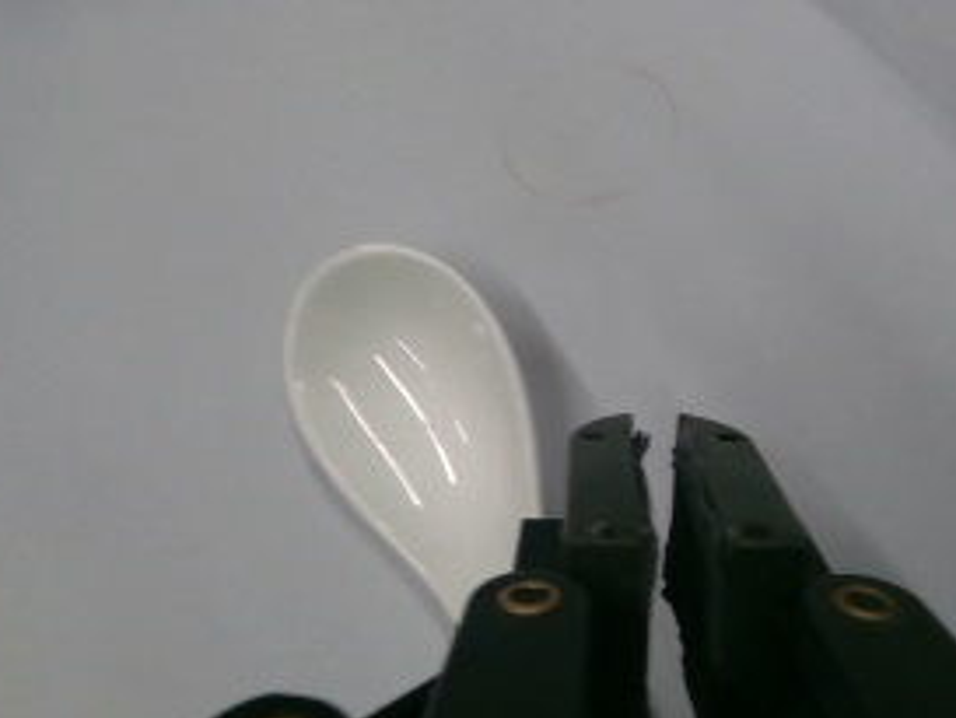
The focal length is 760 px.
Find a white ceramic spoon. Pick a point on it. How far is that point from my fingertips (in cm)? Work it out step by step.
Where the fingertips would meet: pixel (637, 465), depth ≈ 11.2 cm
White ceramic spoon: pixel (400, 362), depth ≈ 13.0 cm
Ahead = object depth - fingertip depth = 13.0 - 11.2 = 1.8 cm
Right of the fingertips ≈ -3.9 cm
Down from the fingertips ≈ -1.6 cm
Total distance = sqrt(ahead^2 + right^2 + down^2) = sqrt(1.8^2 + (-3.9)^2 + (-1.6)^2) = 4.6 cm
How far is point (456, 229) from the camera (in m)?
0.163
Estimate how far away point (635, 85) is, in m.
0.170
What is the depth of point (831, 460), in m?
0.130
